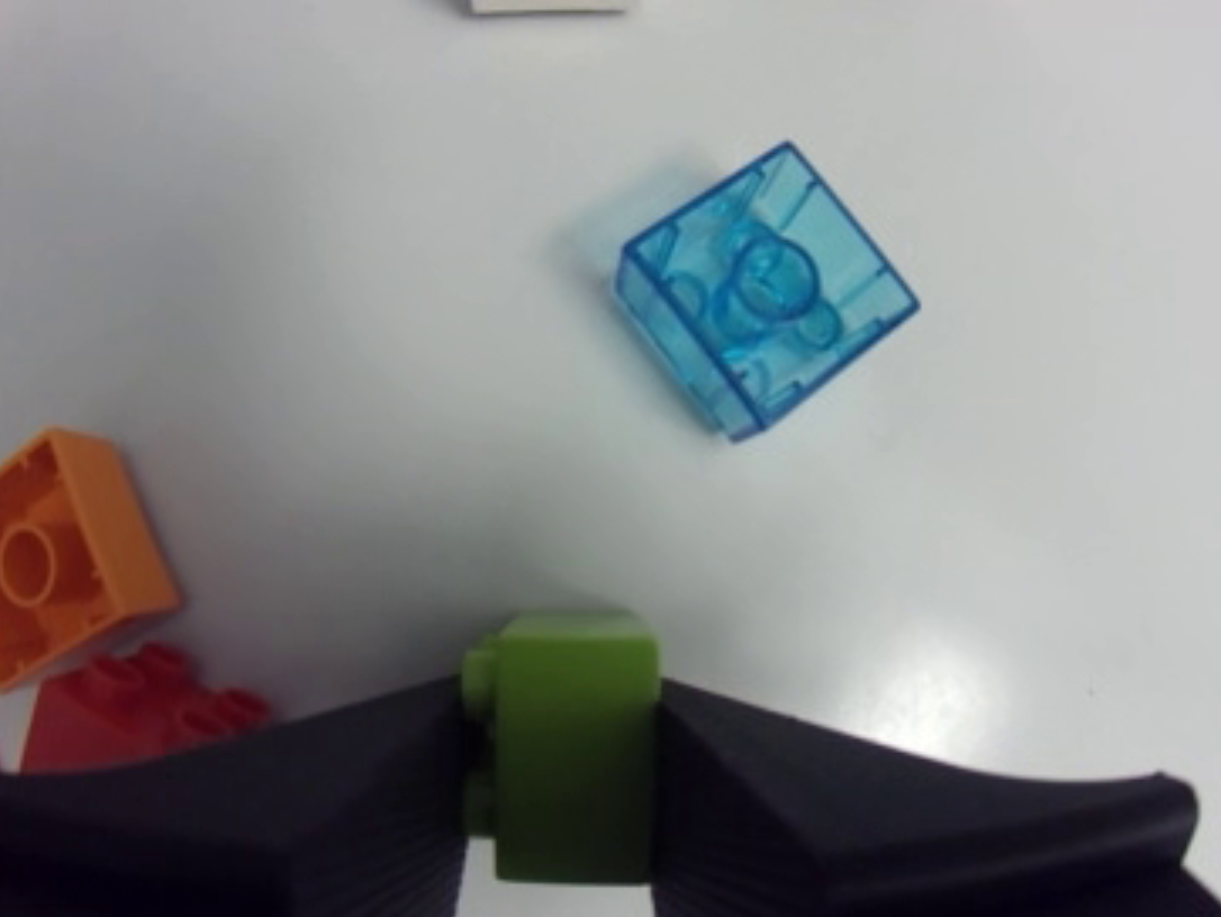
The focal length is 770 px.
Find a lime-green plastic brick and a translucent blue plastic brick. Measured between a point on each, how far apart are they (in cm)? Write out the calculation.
Lime-green plastic brick: pixel (564, 679), depth ≈ 9.0 cm
Translucent blue plastic brick: pixel (757, 288), depth ≈ 10.5 cm
Difference across the image ≈ 5.8 cm
Depth difference = 10.5 - 9.0 = 1.5 cm
Total distance = √(difference across the image² + depth difference²) = √(5.8² + 1.5²) = 6.0 cm
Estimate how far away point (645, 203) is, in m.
0.124
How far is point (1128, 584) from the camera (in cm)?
12.0
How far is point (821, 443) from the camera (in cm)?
12.1
